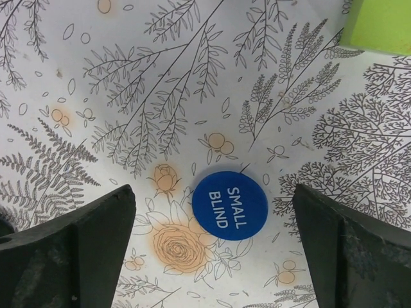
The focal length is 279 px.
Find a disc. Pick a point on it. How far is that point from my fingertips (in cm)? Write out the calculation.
Where the fingertips would meet: at (214, 191), depth ≈ 14.9 cm
Disc: at (229, 204), depth ≈ 17.4 cm
Forward = object depth - fingertip depth = 17.4 - 14.9 = 2.5 cm
Right of the fingertips ≈ 0.9 cm
Down from the fingertips ≈ 1.1 cm
Total distance = √(forward² + right² + down²) = √(2.5² + 0.9² + 1.1²) = 2.9 cm
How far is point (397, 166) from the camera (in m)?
0.147
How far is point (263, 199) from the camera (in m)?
0.169
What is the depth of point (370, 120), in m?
0.142
